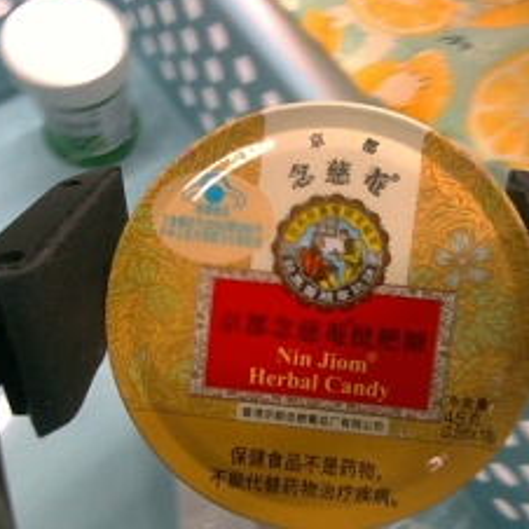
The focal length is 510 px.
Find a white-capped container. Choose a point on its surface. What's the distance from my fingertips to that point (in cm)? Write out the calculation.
Where the fingertips would meet: at (300, 226), depth ≈ 10.8 cm
White-capped container: at (62, 33), depth ≈ 17.1 cm
Ahead = object depth - fingertip depth = 17.1 - 10.8 = 6.3 cm
Right of the fingertips ≈ -7.8 cm
Down from the fingertips ≈ -6.8 cm
Distance = √(ahead² + right² + down²) = √(6.3² + (-7.8)² + (-6.8)²) = 12.1 cm
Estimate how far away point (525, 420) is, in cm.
13.6
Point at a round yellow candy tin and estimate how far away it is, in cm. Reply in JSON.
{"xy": [324, 298], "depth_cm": 7.3}
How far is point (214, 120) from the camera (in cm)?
20.1
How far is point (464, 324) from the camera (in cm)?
7.2
